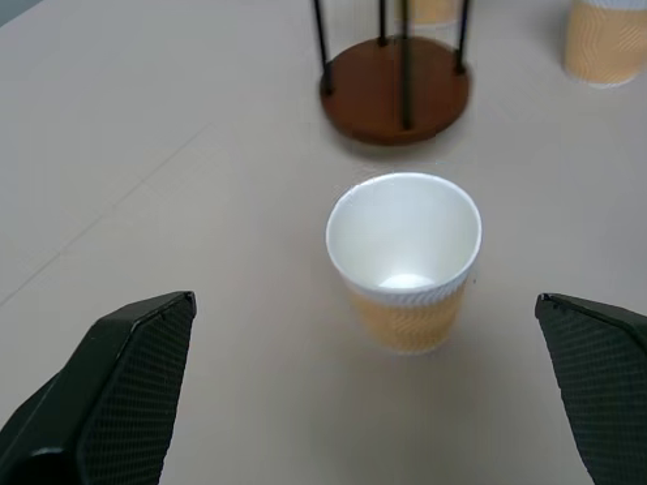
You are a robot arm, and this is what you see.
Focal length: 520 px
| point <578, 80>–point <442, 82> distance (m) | 0.110 |
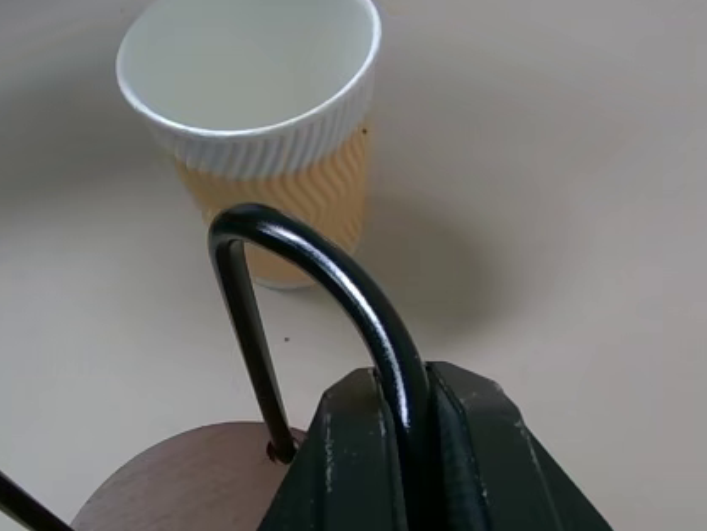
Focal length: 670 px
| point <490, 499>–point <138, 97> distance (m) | 0.157 |
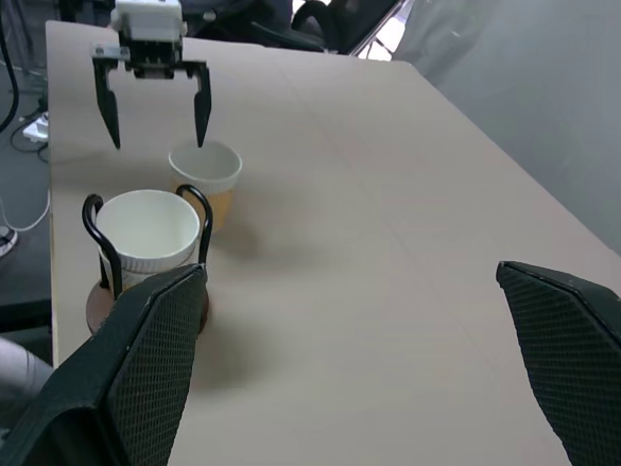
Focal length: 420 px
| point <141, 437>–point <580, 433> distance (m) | 0.075 |
